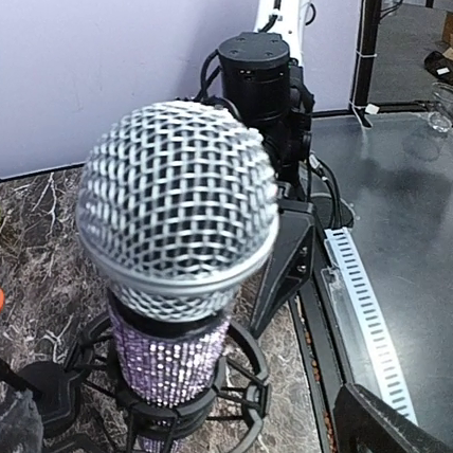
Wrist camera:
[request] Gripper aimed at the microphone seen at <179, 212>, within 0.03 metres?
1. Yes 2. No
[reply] 2
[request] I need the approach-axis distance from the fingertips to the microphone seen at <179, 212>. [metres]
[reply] 0.012 metres.
